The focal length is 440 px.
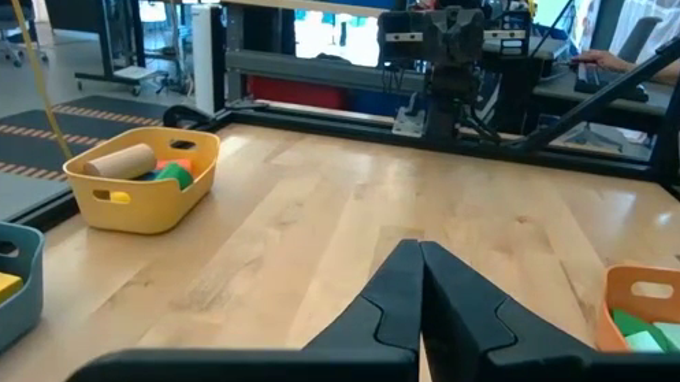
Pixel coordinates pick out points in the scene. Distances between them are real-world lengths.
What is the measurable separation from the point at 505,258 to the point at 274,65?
2.171 metres

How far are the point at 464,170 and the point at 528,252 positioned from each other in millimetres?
229

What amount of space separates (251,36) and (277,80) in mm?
368

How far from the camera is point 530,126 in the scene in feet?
3.466

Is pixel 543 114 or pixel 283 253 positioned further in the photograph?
pixel 543 114

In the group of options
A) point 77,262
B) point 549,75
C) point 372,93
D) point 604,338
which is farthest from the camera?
point 372,93

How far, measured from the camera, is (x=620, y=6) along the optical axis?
14.317ft

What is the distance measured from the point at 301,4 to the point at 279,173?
6.248 ft

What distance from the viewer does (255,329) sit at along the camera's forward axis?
0.324 m

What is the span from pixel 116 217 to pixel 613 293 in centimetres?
43.0

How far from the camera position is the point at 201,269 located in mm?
388

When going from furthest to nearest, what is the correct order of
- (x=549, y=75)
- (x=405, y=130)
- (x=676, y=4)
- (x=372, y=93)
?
(x=676, y=4)
(x=372, y=93)
(x=549, y=75)
(x=405, y=130)

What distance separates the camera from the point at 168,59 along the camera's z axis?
186.53 inches

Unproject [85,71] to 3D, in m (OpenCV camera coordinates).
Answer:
(-2.516, -1.183, 4.590)

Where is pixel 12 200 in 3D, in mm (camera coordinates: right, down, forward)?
(-1534, 45, 2202)

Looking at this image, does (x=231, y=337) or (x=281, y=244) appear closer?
(x=231, y=337)

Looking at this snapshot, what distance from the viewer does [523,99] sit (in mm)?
1023

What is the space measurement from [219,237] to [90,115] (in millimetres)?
3553

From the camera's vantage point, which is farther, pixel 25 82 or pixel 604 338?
pixel 25 82

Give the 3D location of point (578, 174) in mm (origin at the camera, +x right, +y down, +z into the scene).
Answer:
(385, -27, 684)

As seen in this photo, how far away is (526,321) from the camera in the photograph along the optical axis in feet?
0.211

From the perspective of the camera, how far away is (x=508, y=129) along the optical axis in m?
1.059

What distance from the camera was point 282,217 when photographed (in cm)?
48.5
